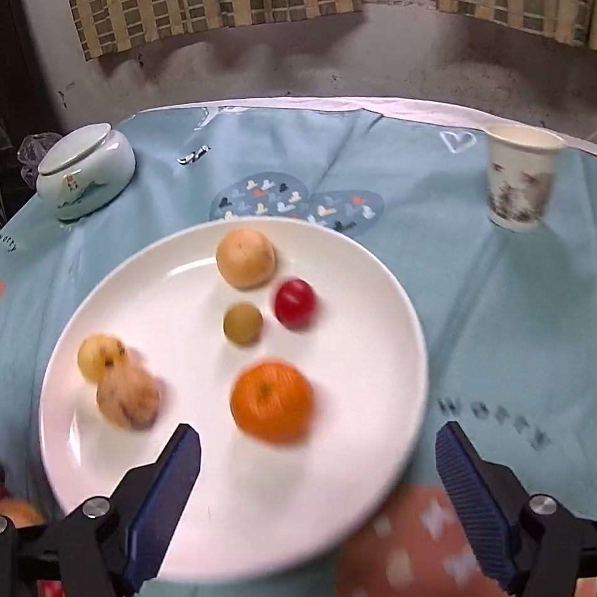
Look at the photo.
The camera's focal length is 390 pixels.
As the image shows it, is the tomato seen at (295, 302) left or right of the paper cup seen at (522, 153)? Left.
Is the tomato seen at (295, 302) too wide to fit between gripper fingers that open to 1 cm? Yes.
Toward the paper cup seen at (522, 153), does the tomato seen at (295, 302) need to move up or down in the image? Up.
